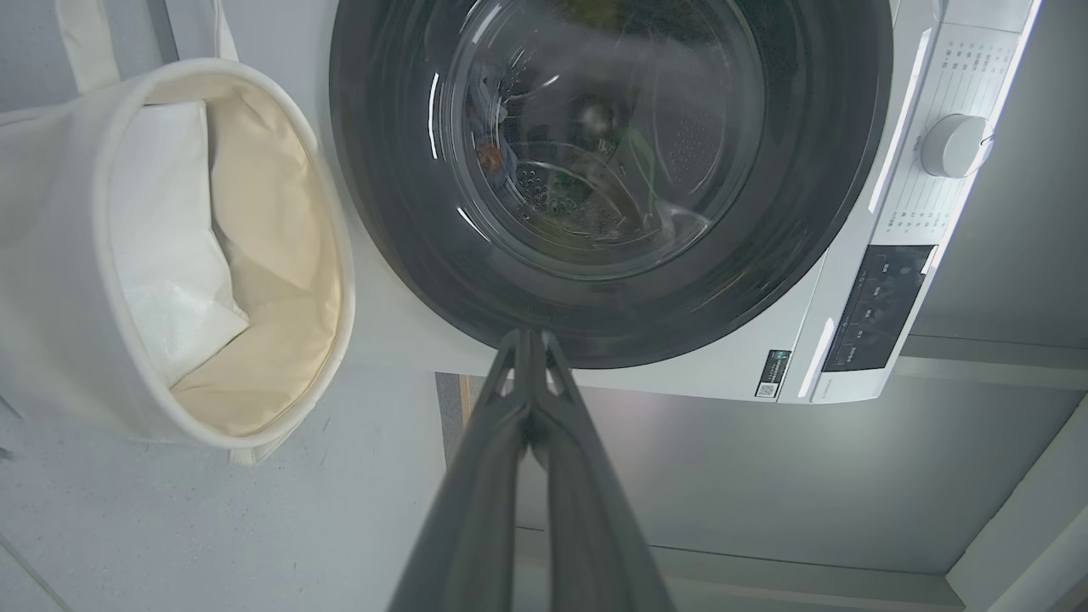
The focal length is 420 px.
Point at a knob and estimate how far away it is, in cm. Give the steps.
Location: (957, 145)
Endpoints: (953, 177), (961, 114)
Apparent span = √((961 − 953)² + (177 − 114)²) = 64 px
Actual span ≈ 5.4 cm
Depth = focal length × actual span / apparent span = 420 × 5.4 / 64 = 35.4 cm
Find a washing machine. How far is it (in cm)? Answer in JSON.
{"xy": [655, 177], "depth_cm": 42.4}
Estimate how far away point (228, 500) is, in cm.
58.9
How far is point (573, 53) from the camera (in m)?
0.40
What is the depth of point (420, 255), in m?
0.44
